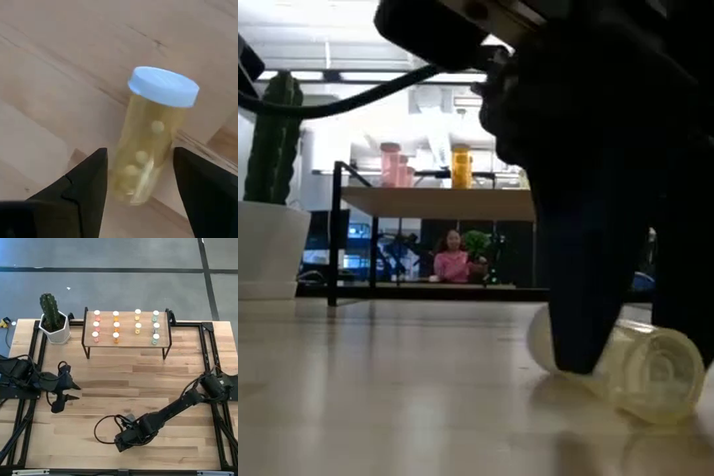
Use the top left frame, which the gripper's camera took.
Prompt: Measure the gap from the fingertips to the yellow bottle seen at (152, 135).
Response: Approximately 1.9cm.

